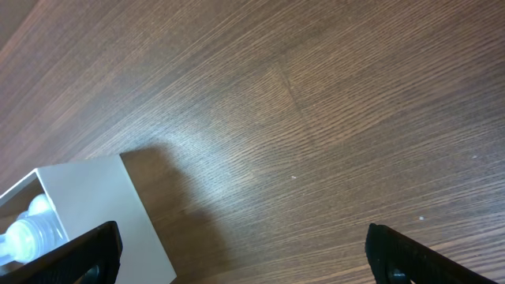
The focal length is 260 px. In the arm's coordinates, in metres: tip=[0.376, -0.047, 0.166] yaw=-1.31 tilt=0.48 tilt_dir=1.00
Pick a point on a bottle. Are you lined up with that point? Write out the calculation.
Bottle: pixel (32, 237)
Going straight down, the gripper lands at: (308, 162)
Offset right in the image: about -0.242 m
Offset up in the image: about -0.069 m
Image right, in the arm's axes = (cos(yaw), sin(yaw)) = (cos(-1.31), sin(-1.31)) = (0.258, -0.966)
Image up, in the arm's axes = (-sin(yaw), cos(yaw)) = (0.966, 0.258)
Move = offset right * image right + offset up * image up = -0.242 * (0.258, -0.966) + (-0.069) * (0.966, 0.258) = (-0.129, 0.216) m
New position = tip + move = (0.376, -0.047) + (-0.129, 0.216) = (0.247, 0.169) m
Length of the move = sqrt((-0.129)^2 + 0.216^2) = 0.252 m
Lined up (within 0.02 m)? 0.252 >= 0.02, so no
